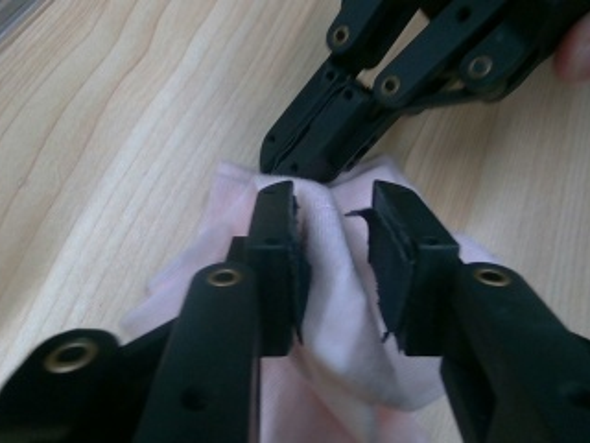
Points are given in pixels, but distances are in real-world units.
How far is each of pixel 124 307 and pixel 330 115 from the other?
88 mm

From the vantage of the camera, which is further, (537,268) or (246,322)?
(537,268)

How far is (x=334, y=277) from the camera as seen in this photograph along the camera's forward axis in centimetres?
9.2

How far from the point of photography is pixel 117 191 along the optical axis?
0.472ft

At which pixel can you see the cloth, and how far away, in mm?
(338,277), 92 mm

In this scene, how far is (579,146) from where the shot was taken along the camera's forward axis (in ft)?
0.520

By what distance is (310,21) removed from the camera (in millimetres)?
180

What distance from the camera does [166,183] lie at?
5.73 inches

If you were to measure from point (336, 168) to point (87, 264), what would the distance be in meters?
0.088

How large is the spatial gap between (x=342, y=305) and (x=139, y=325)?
0.068 meters

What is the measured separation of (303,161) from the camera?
0.122 m

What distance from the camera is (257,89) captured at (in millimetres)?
164

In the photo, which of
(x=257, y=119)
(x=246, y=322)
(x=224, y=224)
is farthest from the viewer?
(x=257, y=119)

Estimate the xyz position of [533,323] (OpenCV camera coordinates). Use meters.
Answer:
(0.035, 0.015, 0.058)

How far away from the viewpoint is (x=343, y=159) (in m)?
0.122

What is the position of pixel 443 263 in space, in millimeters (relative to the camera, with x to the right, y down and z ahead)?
(27, 8, 73)

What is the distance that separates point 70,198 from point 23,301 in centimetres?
3.7

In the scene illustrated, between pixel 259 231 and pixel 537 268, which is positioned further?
pixel 537 268
